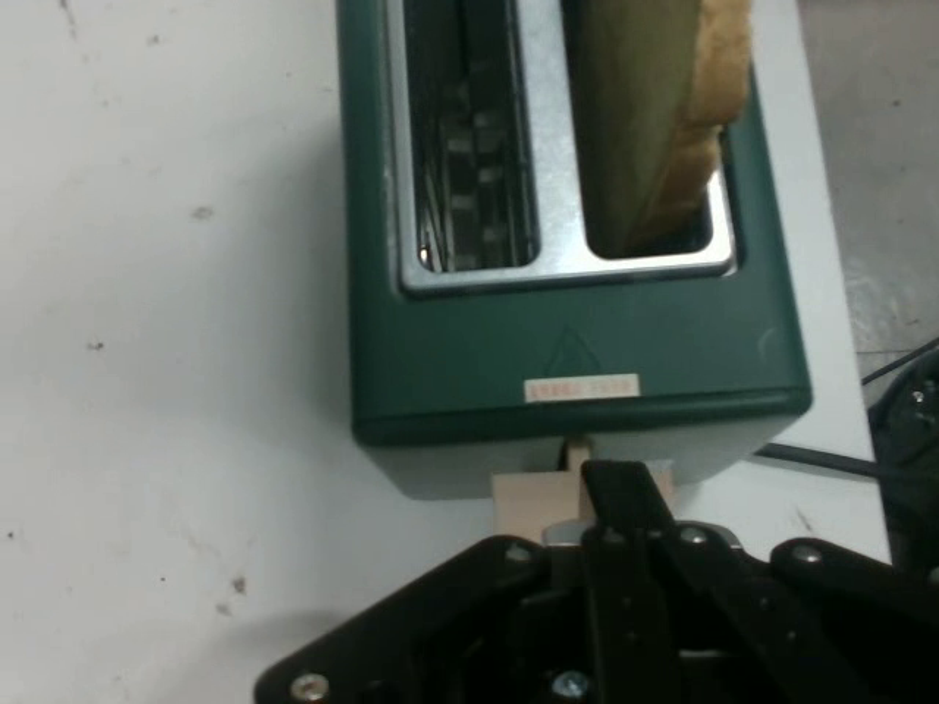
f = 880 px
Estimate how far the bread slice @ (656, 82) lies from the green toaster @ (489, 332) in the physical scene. 8.1 centimeters.
